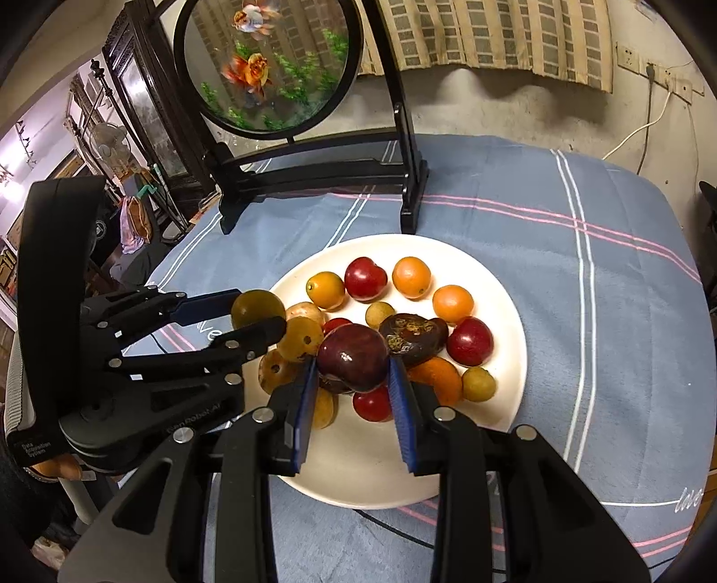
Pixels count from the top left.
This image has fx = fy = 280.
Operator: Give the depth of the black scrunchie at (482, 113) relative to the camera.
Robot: No black scrunchie in view, so I can't say.
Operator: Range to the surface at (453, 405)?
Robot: The distance between the lens and the surface at (453, 405) is 176 millimeters.
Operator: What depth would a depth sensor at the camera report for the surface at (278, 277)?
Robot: The camera's distance to the surface at (278, 277) comes out to 339 millimeters.
